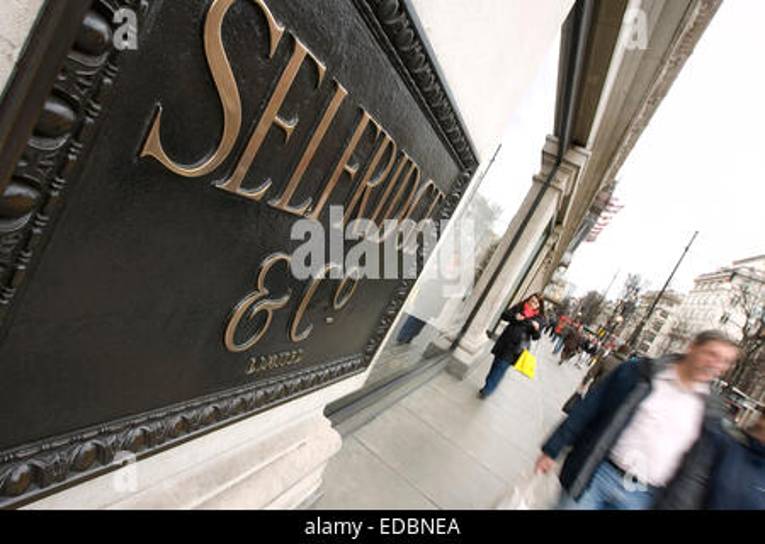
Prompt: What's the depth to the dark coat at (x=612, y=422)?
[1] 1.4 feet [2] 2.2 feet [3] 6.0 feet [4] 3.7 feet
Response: [3]

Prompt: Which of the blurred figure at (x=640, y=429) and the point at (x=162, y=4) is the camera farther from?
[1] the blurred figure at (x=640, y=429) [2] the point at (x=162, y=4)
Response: [1]

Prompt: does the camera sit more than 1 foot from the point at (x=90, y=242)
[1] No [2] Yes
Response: [2]

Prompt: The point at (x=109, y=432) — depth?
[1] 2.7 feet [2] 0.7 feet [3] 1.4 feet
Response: [1]

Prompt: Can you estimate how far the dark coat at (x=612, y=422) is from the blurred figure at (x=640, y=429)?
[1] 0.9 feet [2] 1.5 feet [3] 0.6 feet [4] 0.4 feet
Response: [4]

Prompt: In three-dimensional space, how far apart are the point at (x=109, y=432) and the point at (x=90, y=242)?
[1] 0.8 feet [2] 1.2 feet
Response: [2]

